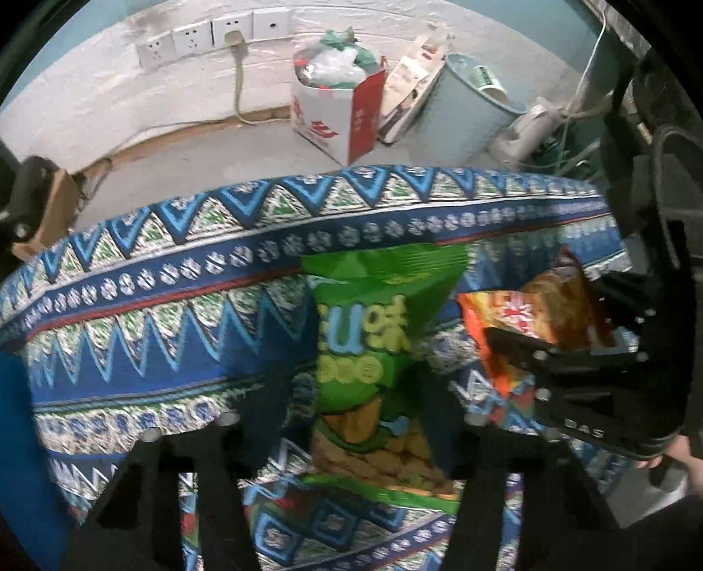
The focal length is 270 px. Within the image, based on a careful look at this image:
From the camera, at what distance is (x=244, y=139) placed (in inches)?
23.10

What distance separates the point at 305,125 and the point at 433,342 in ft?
1.82

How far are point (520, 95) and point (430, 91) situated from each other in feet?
0.86

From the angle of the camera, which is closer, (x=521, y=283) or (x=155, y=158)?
(x=521, y=283)

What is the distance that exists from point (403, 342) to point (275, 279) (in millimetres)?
77

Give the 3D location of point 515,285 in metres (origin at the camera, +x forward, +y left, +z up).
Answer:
(0.179, -0.124, 0.001)

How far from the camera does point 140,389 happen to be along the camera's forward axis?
105mm

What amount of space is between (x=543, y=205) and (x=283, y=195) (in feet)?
0.70

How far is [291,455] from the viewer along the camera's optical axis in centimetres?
12.2

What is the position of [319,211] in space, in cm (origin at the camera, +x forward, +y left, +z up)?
(14.0, 1.7, 3.9)

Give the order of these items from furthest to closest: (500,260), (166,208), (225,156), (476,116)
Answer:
(225,156) → (476,116) → (500,260) → (166,208)

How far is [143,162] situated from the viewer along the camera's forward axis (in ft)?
1.69

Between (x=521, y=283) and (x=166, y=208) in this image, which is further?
(x=521, y=283)

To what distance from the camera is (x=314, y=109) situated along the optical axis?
0.43 m

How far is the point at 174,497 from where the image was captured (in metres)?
0.04

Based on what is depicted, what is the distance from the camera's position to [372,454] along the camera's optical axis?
8.7 centimetres

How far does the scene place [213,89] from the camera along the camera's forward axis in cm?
46.4

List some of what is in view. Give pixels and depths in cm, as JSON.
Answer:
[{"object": "pale blue bin", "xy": [475, 103], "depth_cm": 45.4}, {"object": "kettle", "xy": [528, 130], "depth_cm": 65.6}, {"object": "orange bag", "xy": [541, 317], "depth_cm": 13.7}, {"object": "green snack bag", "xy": [373, 352], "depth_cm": 9.3}, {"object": "patterned tablecloth", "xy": [172, 281], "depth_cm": 12.0}]
